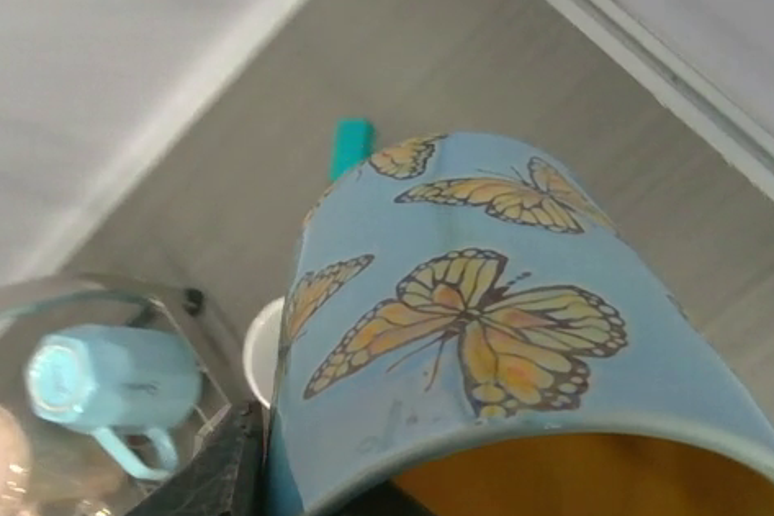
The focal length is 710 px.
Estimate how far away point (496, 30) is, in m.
0.533
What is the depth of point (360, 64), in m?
0.577
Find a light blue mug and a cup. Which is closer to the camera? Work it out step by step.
Light blue mug: at (110, 372), depth ≈ 47.2 cm
Cup: at (506, 380), depth ≈ 8.7 cm
Depths: 8.7 < 47.2
Closer to the camera: cup
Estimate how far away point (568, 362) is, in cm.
8.8
